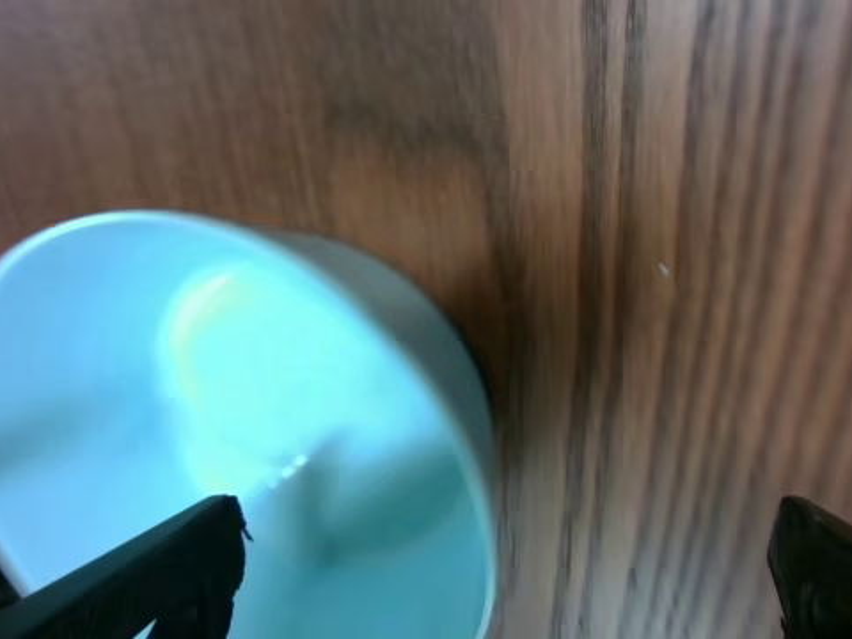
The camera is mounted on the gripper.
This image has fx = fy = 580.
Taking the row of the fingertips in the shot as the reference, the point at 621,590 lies below it.
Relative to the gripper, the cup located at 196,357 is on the left.
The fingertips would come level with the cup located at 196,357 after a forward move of 6 centimeters.
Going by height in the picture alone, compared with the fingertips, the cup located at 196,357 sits higher.
